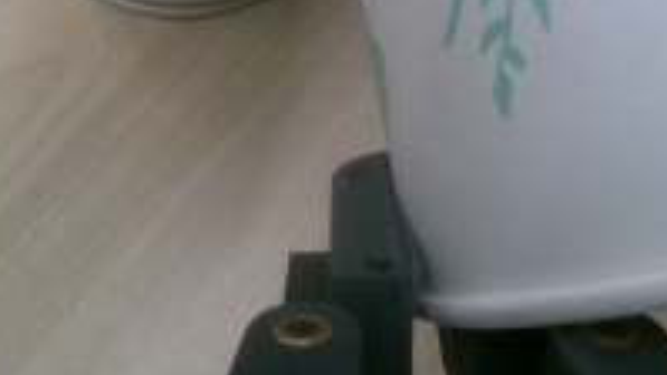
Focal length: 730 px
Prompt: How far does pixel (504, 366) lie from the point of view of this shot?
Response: The depth is 8.0 centimetres.

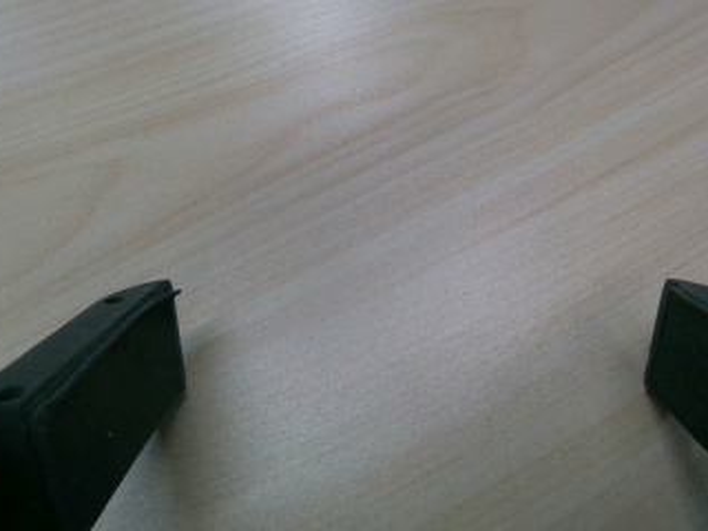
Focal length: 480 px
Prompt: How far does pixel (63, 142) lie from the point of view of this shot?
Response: The depth is 13.0 centimetres.

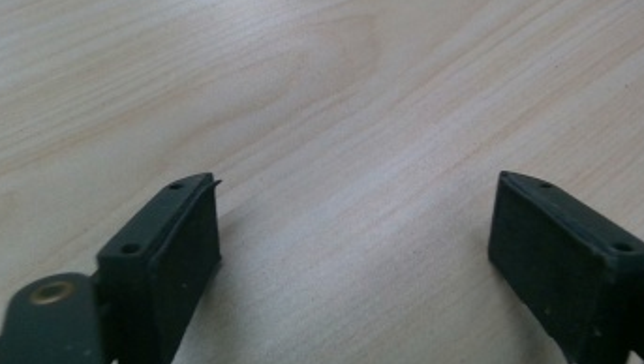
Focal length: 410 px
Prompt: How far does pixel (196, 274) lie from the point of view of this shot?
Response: The depth is 8.1 centimetres.

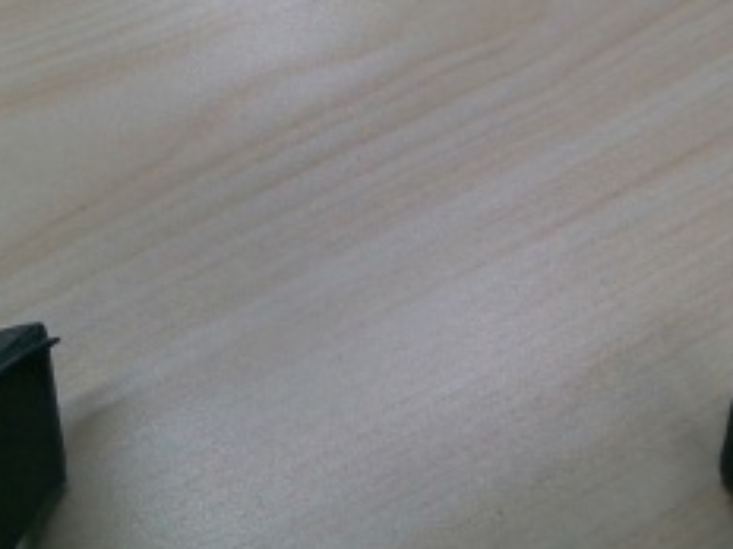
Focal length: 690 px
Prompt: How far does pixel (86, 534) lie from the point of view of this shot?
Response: The depth is 9.4 centimetres.

